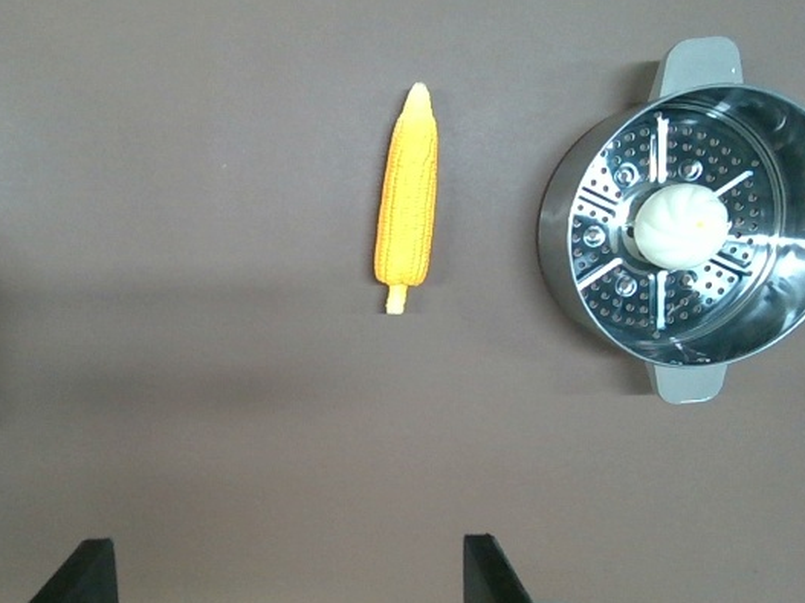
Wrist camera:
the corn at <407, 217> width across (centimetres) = 5
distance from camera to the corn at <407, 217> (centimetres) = 52
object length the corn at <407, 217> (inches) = 8
